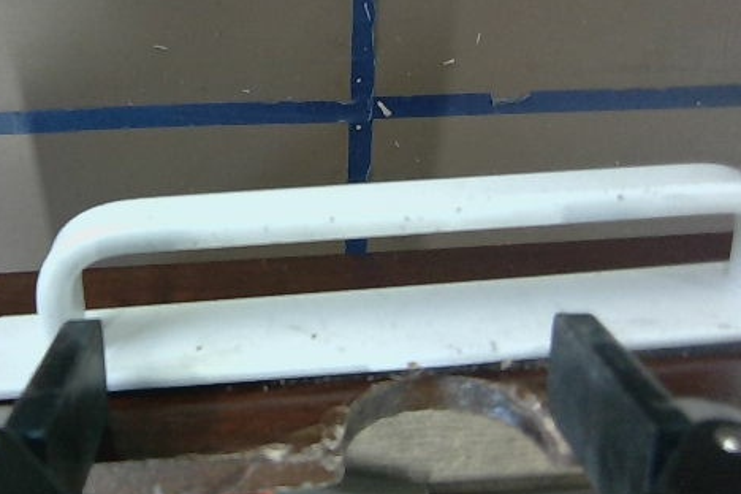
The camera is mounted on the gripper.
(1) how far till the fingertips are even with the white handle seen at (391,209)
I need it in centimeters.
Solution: 2.8 cm
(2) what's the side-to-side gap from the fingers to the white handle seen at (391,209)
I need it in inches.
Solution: 0.7 in right
